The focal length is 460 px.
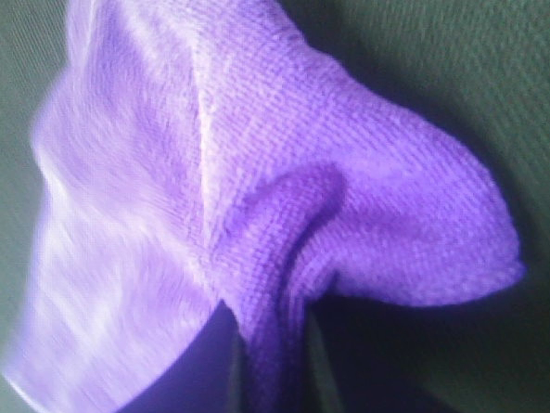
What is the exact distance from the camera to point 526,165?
3.24 inches

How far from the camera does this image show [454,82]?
0.276 ft

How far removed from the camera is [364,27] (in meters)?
0.089

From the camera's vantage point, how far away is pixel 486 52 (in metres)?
0.081

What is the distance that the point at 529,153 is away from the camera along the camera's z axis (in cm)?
8.1

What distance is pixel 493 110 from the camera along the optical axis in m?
0.083

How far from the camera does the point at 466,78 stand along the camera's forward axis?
8.3cm

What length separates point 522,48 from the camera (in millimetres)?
79

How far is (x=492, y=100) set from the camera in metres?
0.082
